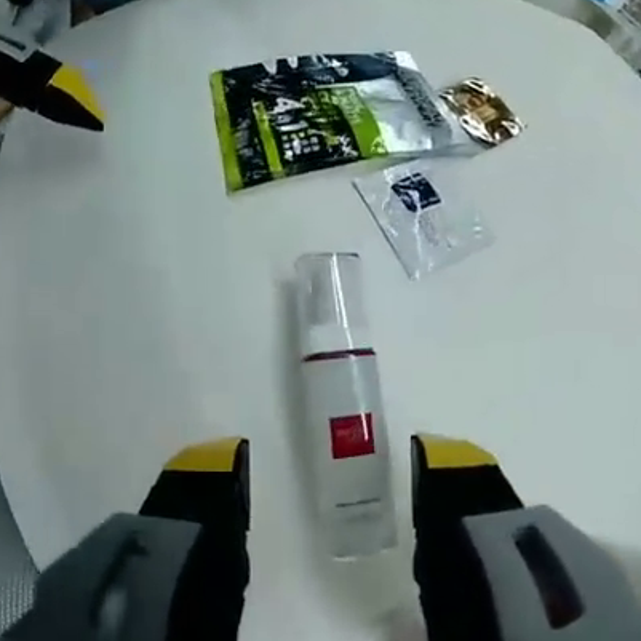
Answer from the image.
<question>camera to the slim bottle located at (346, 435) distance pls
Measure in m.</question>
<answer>0.109 m.</answer>
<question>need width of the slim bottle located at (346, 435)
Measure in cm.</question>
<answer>2.7 cm.</answer>
